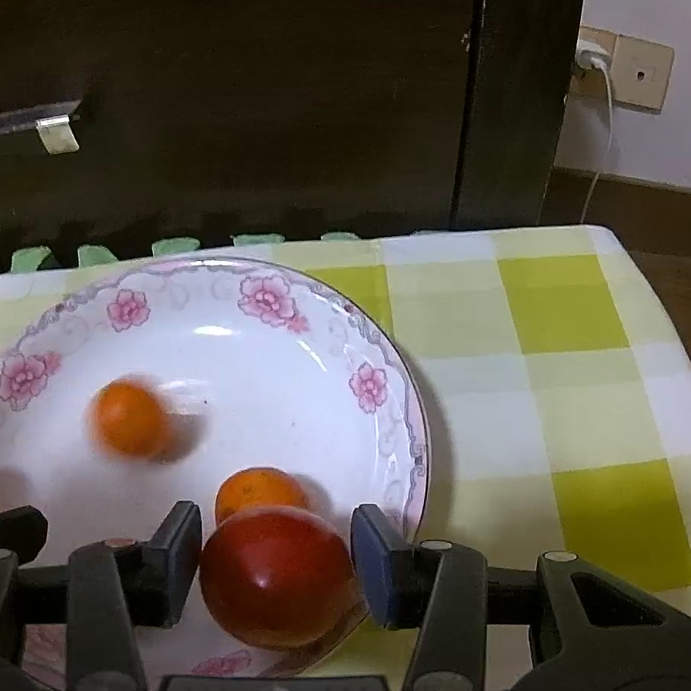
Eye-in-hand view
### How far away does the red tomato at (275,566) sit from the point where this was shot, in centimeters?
Somewhere near 12.0 centimeters.

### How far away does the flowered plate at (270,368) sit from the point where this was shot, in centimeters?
Somewhere near 23.6 centimeters.

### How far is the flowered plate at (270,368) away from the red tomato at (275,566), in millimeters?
Around 124 millimeters, point to point.

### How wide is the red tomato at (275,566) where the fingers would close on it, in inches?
Approximately 1.4 inches.

